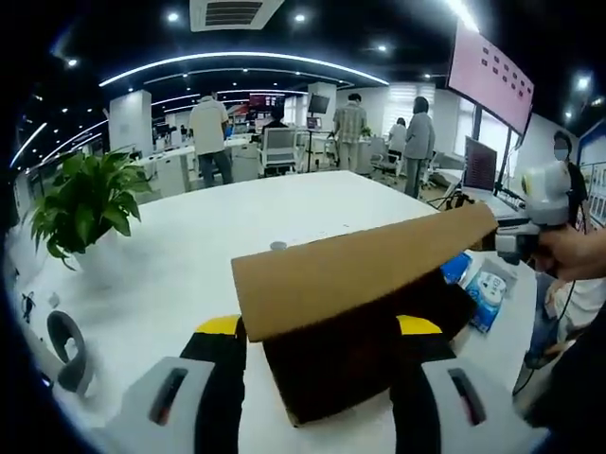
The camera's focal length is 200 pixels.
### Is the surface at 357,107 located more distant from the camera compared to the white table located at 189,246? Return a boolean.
True

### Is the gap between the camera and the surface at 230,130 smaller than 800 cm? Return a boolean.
True

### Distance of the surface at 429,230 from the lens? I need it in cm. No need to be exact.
15 cm.

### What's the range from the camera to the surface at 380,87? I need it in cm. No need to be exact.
454 cm.

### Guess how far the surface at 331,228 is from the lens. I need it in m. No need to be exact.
0.57 m.

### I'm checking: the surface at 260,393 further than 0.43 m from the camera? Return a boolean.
False

